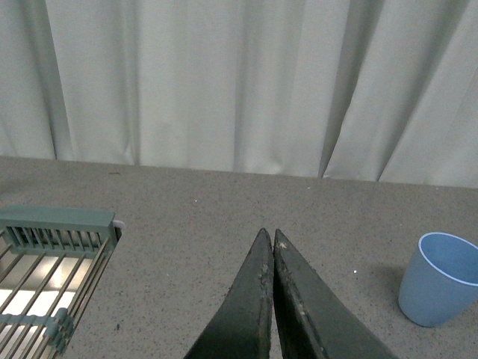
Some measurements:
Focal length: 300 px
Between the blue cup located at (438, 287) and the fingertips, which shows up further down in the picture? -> The blue cup located at (438, 287).
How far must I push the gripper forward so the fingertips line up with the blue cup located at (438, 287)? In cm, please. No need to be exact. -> 15 centimeters.
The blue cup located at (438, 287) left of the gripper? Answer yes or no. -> No.
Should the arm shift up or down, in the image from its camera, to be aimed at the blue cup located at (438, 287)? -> Down.
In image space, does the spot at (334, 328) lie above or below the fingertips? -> Below.
